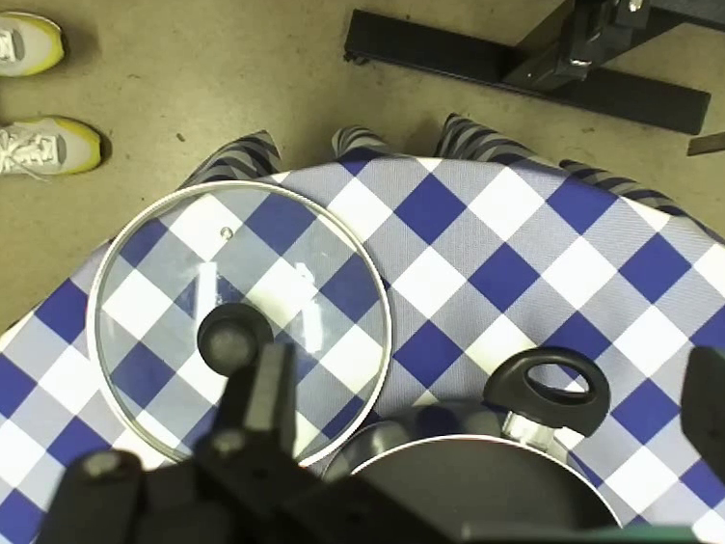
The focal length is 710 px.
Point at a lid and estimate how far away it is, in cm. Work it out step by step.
Location: (234, 271)
Edge pixels: (88, 316), (389, 327)
Span in the image = sqrt((389 - 88)**2 + (327 - 316)**2) = 301 px
Physical span ~ 25.3 cm
Depth = focal length * physical span / span in the image = 710 * 25.3 / 301 = 59.7 cm
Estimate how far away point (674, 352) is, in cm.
56.6
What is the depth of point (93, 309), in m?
0.591
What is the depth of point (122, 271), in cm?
58.9
